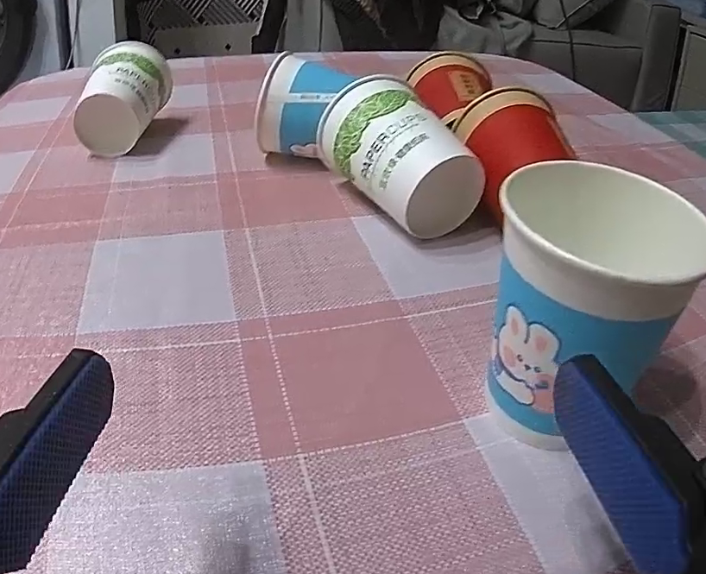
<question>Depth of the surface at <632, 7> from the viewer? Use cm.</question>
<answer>Depth: 162.0 centimetres.</answer>
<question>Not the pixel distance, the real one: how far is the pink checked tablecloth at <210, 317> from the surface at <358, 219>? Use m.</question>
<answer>About 0.114 metres, straight-line.</answer>
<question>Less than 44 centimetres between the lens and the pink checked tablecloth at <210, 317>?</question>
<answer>yes</answer>
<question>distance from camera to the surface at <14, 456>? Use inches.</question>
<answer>Maybe 2.6 inches.</answer>
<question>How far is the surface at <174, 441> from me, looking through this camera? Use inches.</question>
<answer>It's roughly 7.0 inches from the lens.</answer>
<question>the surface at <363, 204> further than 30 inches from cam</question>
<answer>no</answer>
